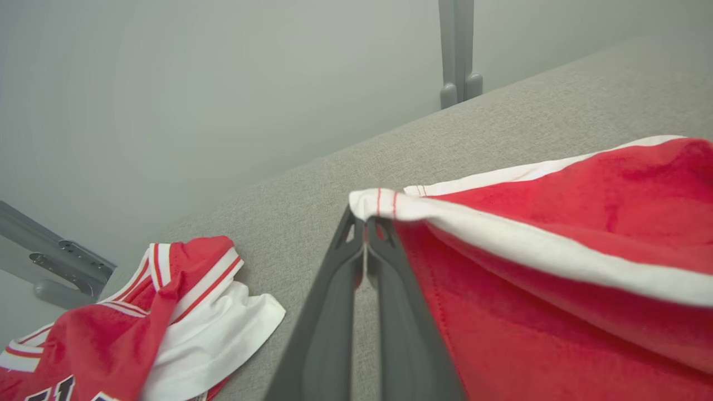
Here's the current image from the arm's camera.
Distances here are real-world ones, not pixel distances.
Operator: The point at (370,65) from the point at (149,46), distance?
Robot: ~390 mm
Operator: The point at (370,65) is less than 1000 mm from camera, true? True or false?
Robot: true
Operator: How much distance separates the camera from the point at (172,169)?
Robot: ~585 mm
